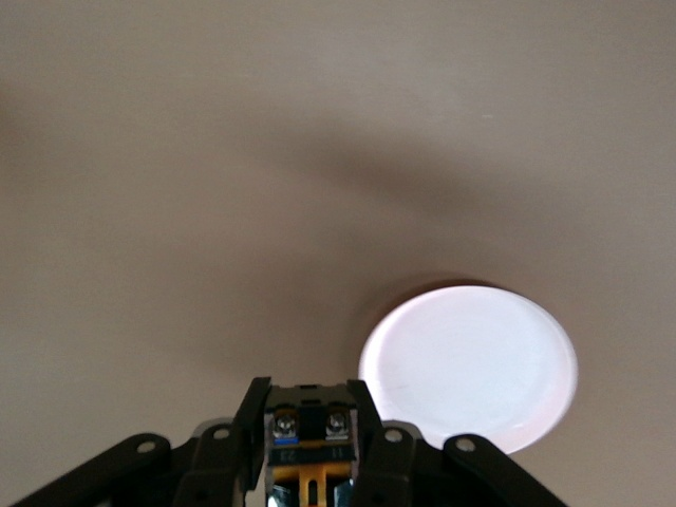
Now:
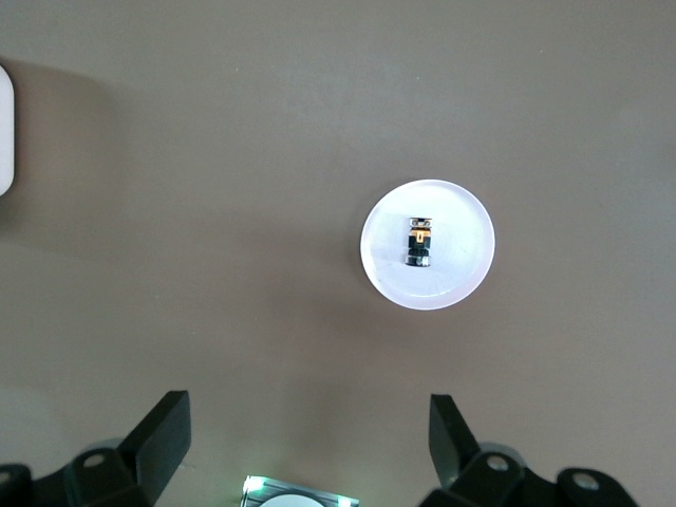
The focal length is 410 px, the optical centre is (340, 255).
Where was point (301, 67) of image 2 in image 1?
[288, 77]
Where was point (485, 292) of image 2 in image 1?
[541, 440]
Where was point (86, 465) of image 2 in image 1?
on the gripper
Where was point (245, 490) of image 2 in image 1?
out of view
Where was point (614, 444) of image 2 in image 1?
out of view
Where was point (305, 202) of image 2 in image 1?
[284, 287]
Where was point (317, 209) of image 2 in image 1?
[301, 299]
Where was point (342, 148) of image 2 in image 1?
[347, 215]
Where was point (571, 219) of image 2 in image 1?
out of view
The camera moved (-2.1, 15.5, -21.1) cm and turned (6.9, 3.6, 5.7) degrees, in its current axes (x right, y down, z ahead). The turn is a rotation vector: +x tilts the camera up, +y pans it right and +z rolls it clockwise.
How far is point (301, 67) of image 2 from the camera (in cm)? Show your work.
Same point in image 1: (288, 77)
Lens distortion: small
With the camera's turn undone = (288, 77) rotated by (-6.9, -3.6, -5.7) degrees = (250, 138)
Disparity in y = 138 - 67 = 71 px
Pixels from centre = 138 - 255 = -117 px
Depth = (focal length · move down - pixels from centre · move ahead) / disparity = (410 · 15.5 - (-117) · (-21.1)) / 71 = (6355 - 2468.7) / 71 = 3886.3 / 71 = 54.7 cm
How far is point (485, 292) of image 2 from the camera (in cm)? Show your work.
Same point in image 1: (541, 440)
Lens distortion: small
With the camera's turn undone = (541, 440) rotated by (-6.9, -3.6, -5.7) degrees = (541, 475)
Disparity in y = 475 - 292 = 183 px
Pixels from centre = 475 - 255 = 220 px
Depth = (focal length · move down - pixels from centre · move ahead) / disparity = (410 · 15.5 - 220 · (-21.1)) / 183 = (6355 - (-4642)) / 183 = 10997 / 183 = 60.1 cm
